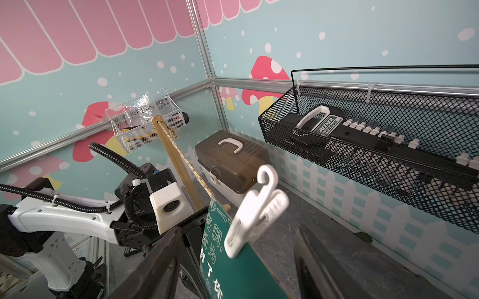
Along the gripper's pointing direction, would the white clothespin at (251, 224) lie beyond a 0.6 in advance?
yes
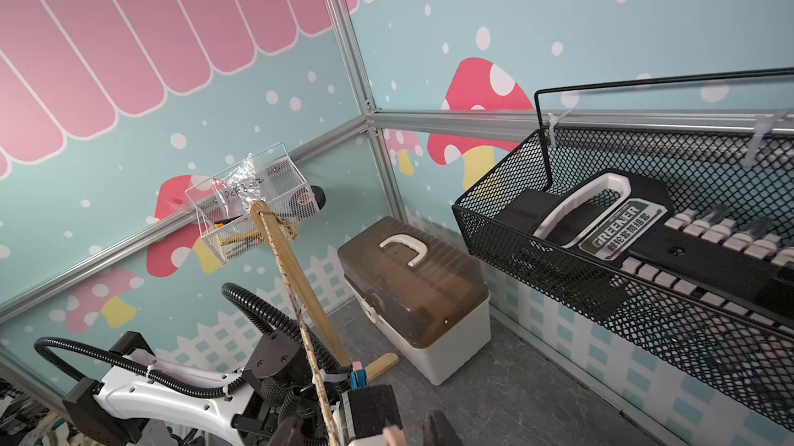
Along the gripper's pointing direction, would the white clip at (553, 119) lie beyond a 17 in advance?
no
